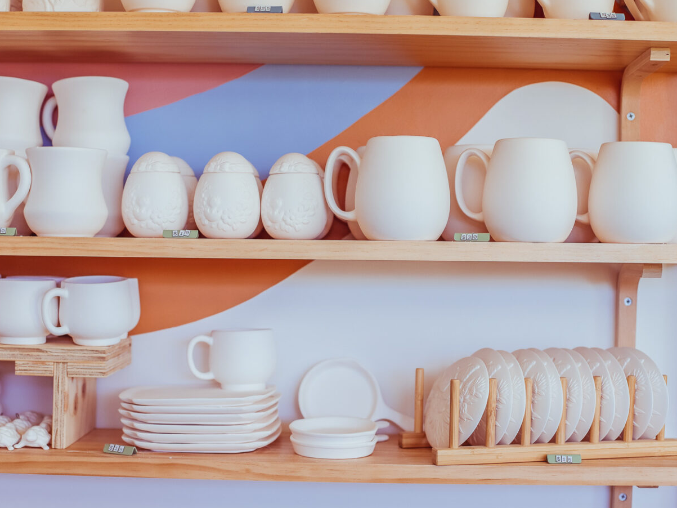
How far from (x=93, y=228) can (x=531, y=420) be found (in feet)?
2.62

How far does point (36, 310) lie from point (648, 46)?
112cm

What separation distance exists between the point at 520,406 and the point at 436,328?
10.4 inches

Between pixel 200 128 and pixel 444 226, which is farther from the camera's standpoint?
pixel 200 128

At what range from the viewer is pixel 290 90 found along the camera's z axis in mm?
1308

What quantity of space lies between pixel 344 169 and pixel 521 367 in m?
0.49

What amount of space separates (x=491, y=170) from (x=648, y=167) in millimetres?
239

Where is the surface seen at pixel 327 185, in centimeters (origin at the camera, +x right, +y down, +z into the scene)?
(-2, -11, 109)

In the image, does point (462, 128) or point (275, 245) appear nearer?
point (275, 245)

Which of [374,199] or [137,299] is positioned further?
[137,299]

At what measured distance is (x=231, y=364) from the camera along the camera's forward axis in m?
1.18

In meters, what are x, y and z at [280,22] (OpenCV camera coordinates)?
(-0.09, -0.36, 1.06)

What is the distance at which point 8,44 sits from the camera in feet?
3.89

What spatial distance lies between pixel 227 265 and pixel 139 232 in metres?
0.24

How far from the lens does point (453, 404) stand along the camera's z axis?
1070 mm

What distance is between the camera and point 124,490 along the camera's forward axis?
1332 mm

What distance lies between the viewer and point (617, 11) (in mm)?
1294

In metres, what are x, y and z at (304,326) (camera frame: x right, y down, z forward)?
(-0.07, 0.14, 1.31)

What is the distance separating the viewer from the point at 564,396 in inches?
43.4

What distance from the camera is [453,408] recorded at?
107cm

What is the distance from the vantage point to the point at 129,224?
3.64 ft
